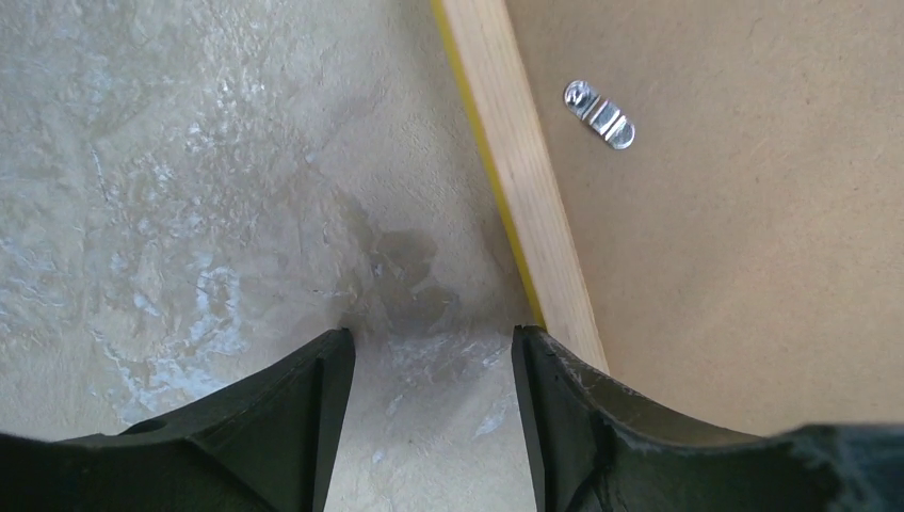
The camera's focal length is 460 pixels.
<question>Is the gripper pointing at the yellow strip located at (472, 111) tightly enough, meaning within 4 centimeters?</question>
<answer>No.</answer>
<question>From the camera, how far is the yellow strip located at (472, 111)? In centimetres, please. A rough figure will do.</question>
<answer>Around 13 centimeters.</answer>
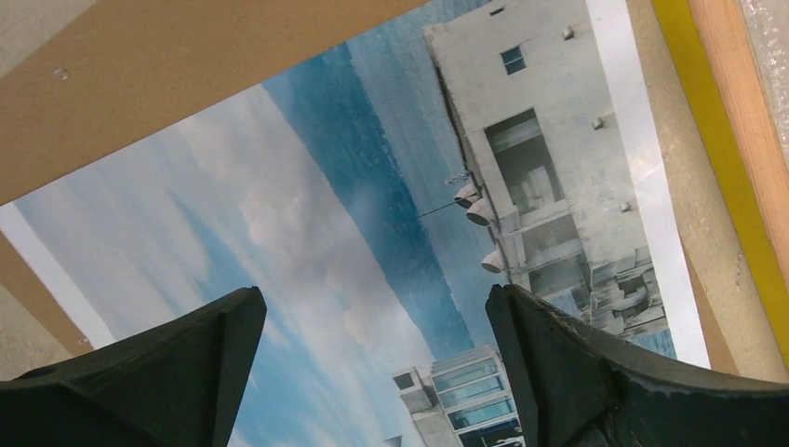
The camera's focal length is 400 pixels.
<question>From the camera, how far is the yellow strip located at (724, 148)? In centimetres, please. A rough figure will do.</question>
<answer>Around 17 centimeters.</answer>
